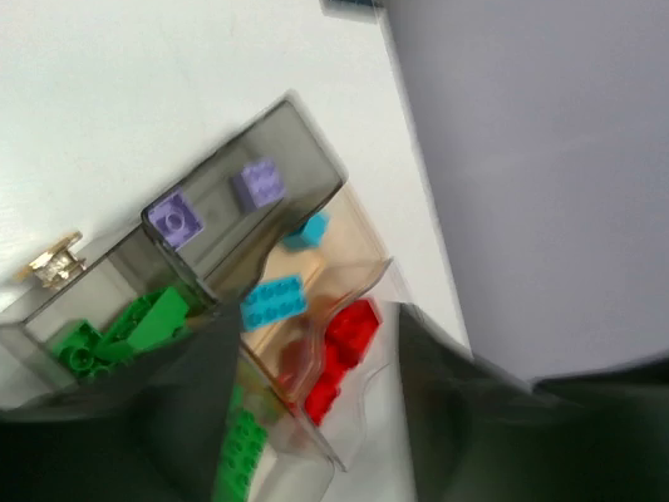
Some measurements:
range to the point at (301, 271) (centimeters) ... 44
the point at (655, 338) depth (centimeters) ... 57
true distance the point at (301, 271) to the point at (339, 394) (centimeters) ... 11
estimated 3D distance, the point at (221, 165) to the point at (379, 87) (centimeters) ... 26
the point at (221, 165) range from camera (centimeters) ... 38
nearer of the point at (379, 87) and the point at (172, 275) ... point at (172, 275)
